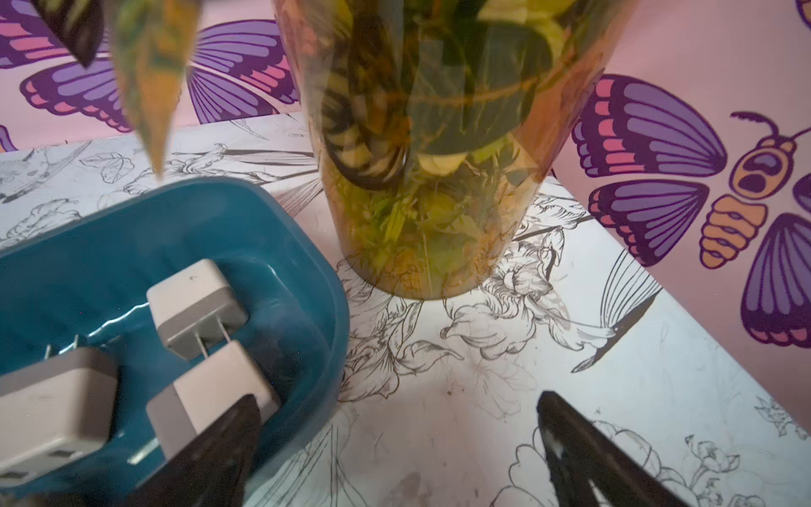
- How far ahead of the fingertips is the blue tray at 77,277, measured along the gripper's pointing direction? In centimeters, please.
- roughly 8.1 centimeters
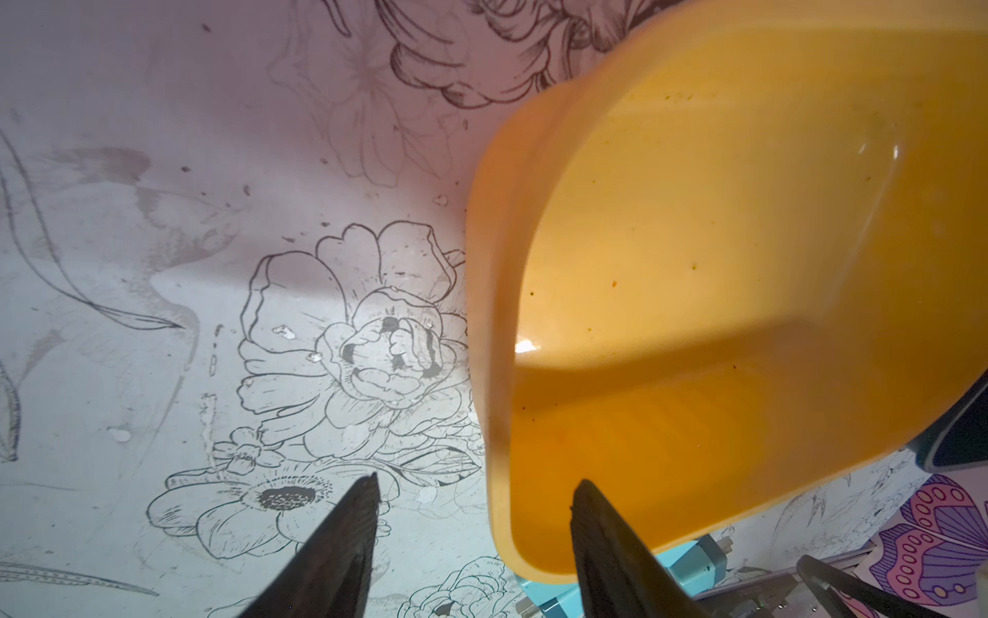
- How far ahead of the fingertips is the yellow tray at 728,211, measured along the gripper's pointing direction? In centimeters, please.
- roughly 9.8 centimeters
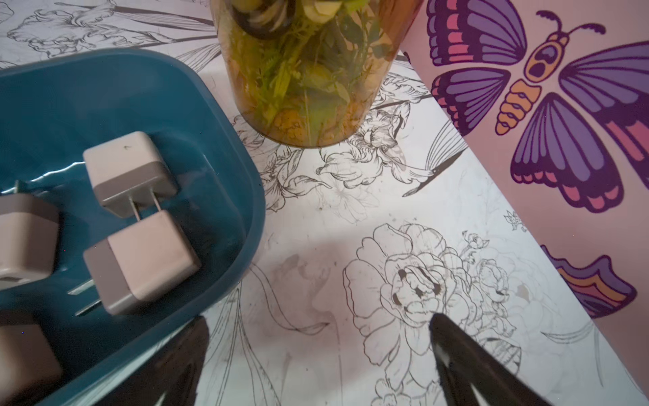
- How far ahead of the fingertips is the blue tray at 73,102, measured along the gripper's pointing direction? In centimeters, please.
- roughly 9.9 centimeters
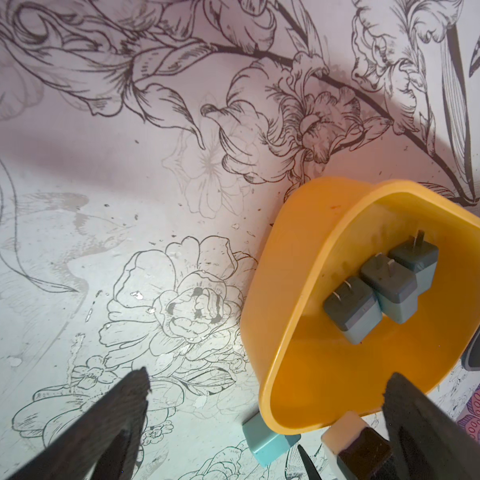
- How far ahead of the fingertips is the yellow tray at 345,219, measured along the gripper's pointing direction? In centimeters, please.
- roughly 5.1 centimeters
